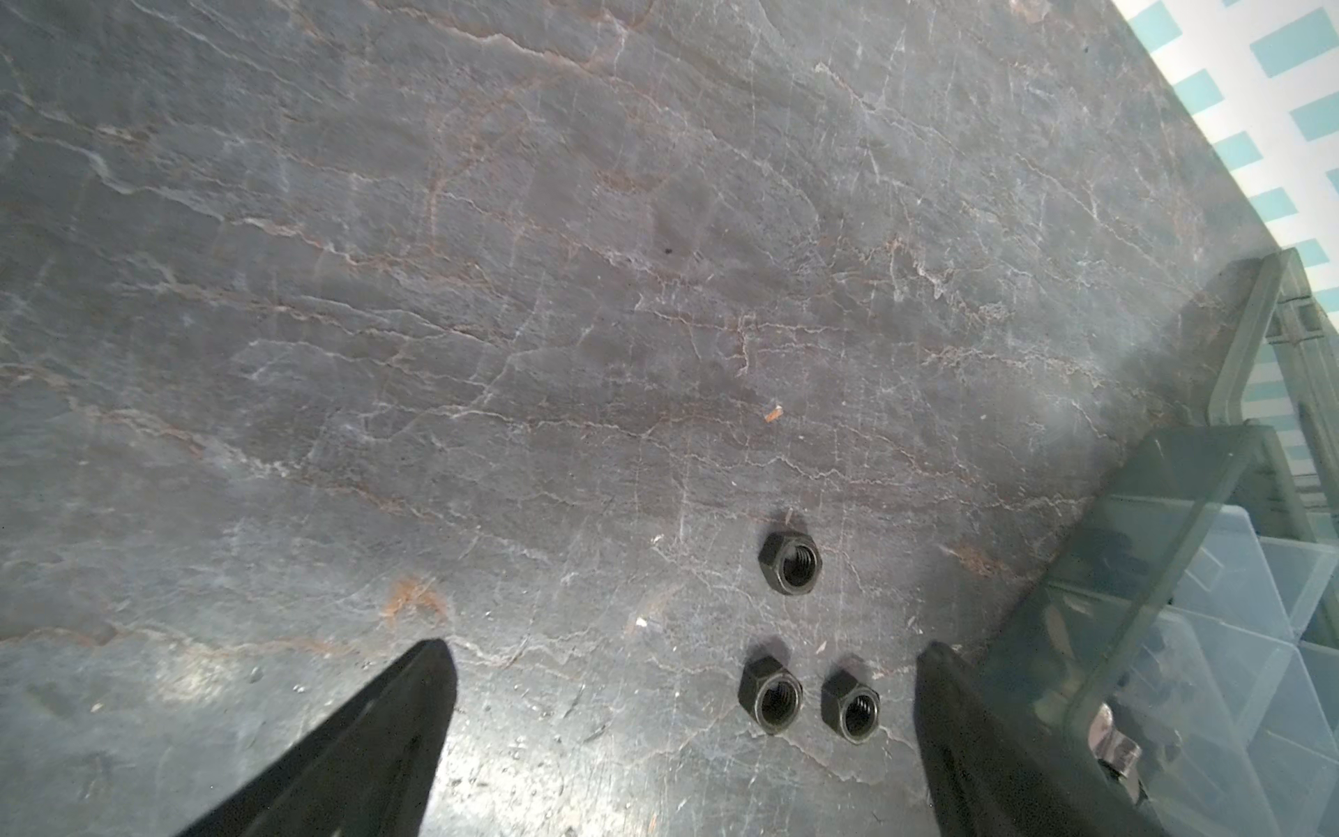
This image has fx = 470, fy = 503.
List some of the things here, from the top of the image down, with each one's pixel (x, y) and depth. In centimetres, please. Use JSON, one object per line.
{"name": "dark metal hex nut", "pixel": [791, 563], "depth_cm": 18.7}
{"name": "dark metal hex nut", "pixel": [768, 692], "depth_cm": 18.1}
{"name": "dark metal hex nut", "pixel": [850, 707], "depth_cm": 19.0}

